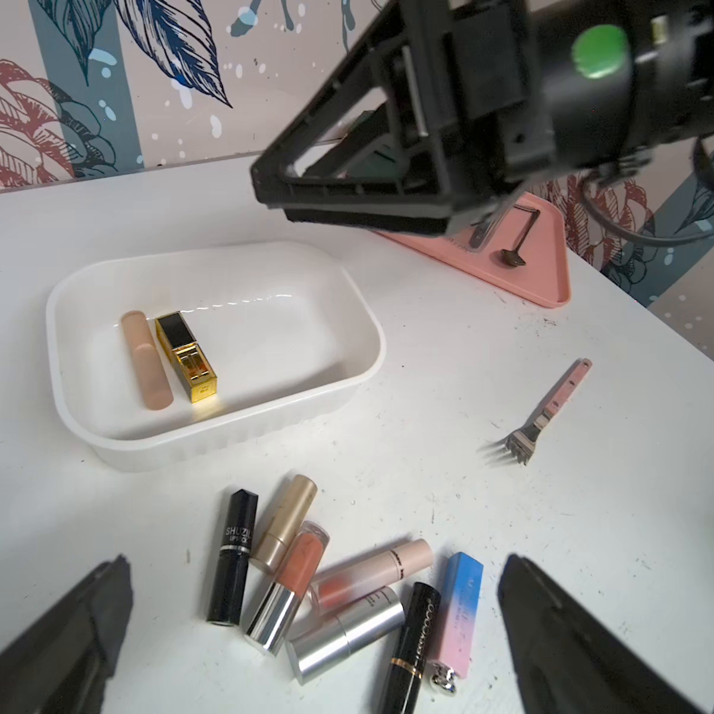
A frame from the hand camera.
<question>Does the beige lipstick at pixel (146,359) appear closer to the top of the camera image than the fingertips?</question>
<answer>yes</answer>
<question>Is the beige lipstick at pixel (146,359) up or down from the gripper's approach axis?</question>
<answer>down</answer>
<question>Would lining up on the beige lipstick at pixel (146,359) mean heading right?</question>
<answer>no</answer>
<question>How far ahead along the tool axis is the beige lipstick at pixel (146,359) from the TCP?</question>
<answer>23.0 centimetres</answer>
